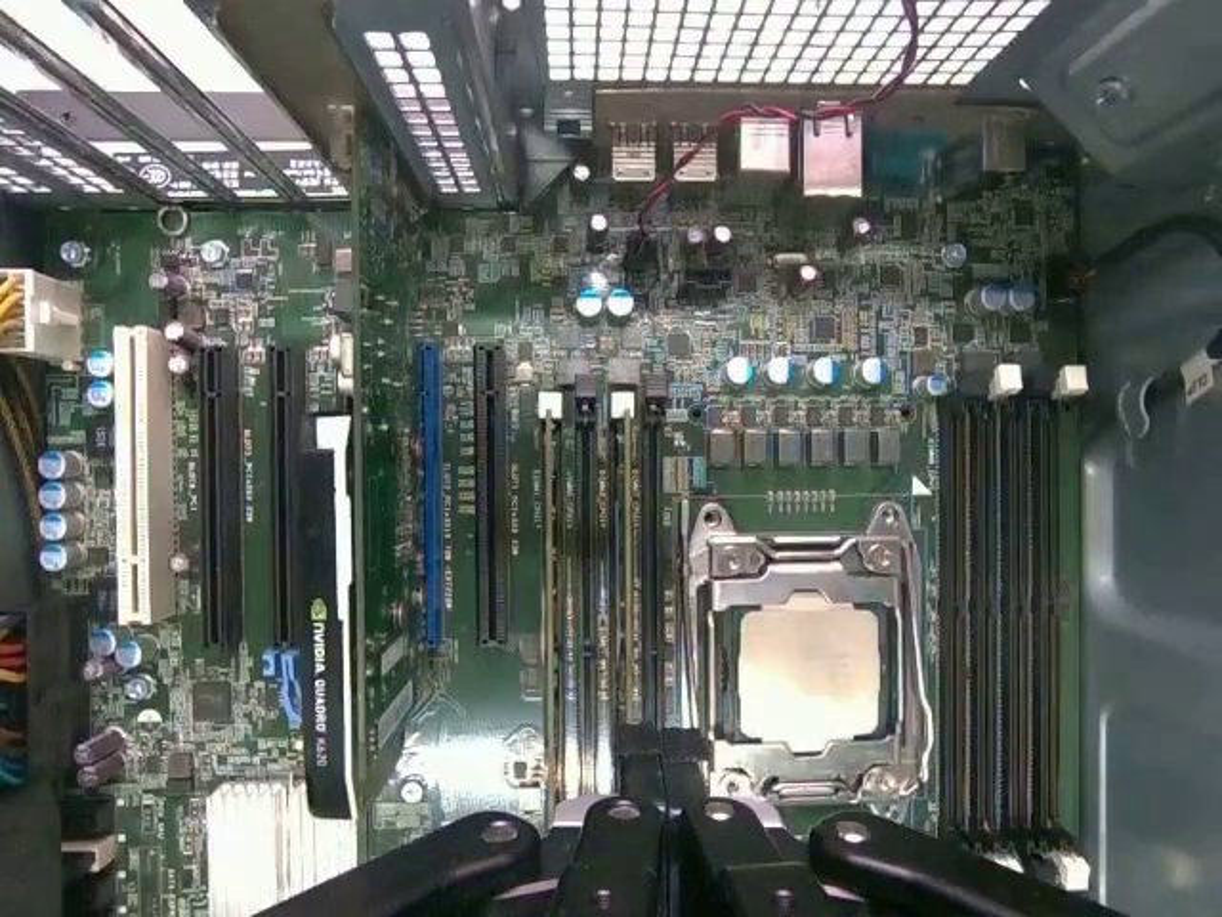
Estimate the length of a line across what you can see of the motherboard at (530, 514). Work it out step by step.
Physical span ≈ 31.0 cm
Edges: (64, 523), (1076, 505)
Span in the image = sqrt((1076 - 64)^2 + (523 - 505)^2) = 1012 px
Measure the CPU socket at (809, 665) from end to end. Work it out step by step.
Physical span ≈ 8.1 cm
Edges: (802, 535), (818, 798)
Span in the image = sqrt((818 - 802)^2 + (798 - 535)^2) = 263 px
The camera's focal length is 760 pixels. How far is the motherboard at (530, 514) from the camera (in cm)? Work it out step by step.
Depth = focal length * physical span / span in the image = 760 * 31.0 / 1012 = 23.3 cm
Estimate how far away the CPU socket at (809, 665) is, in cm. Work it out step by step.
Depth = focal length * physical span / span in the image = 760 * 8.1 / 263 = 23.4 cm
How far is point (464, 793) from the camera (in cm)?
23.3
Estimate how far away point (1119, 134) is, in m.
0.179
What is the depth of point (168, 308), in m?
0.226
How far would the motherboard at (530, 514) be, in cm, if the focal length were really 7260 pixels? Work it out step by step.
Depth = focal length * physical span / span in the image = 7260 * 31.0 / 1012 = 222.4 cm
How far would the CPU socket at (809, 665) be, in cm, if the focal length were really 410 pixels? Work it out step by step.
Depth = focal length * physical span / span in the image = 410 * 8.1 / 263 = 12.6 cm
